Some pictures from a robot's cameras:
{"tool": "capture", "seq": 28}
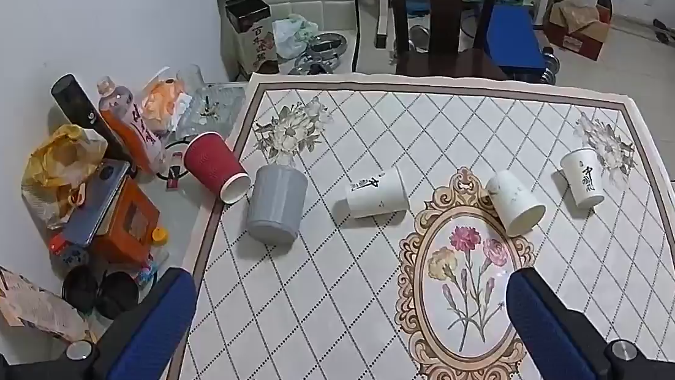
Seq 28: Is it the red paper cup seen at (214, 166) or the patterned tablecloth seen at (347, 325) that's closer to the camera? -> The patterned tablecloth.
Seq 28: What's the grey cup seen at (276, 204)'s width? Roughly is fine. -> About 8 centimetres.
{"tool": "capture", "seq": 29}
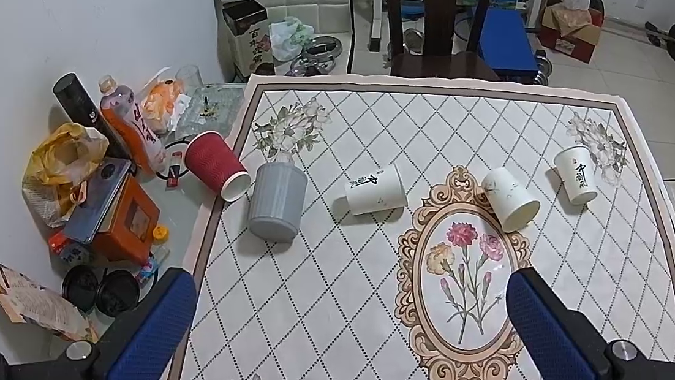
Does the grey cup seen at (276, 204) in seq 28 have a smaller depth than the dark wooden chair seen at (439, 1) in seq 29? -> Yes.
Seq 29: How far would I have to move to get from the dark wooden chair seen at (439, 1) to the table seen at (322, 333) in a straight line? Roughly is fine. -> About 117 centimetres.
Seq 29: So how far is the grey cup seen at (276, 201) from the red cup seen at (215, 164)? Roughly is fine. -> About 14 centimetres.
